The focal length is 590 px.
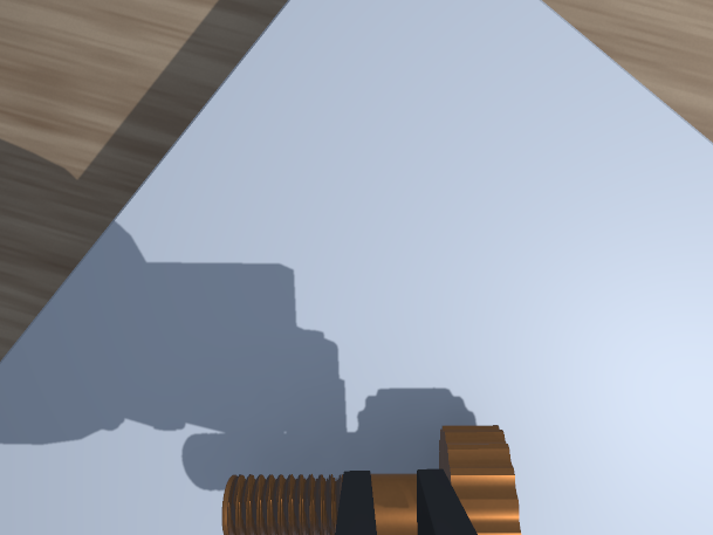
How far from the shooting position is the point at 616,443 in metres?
0.161

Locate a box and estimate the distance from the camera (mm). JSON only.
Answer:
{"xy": [388, 288], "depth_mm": 161}

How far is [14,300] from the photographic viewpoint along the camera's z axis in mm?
216

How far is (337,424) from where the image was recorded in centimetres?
16.4

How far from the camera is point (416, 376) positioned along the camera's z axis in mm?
163

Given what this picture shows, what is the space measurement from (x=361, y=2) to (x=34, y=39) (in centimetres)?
12.9

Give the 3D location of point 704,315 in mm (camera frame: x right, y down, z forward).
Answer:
(93, 13, 158)

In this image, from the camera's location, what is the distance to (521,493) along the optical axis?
0.163 meters

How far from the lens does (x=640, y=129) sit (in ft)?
0.510

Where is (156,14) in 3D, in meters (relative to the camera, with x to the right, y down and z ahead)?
(-0.071, -0.090, 0.207)

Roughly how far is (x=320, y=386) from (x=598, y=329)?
0.078 metres

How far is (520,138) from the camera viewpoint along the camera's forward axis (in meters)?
0.157

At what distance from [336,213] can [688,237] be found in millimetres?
94

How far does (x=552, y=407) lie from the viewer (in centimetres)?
16.1

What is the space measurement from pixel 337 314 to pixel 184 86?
10.6 cm

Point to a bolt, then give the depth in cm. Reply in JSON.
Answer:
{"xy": [395, 495], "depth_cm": 14.0}
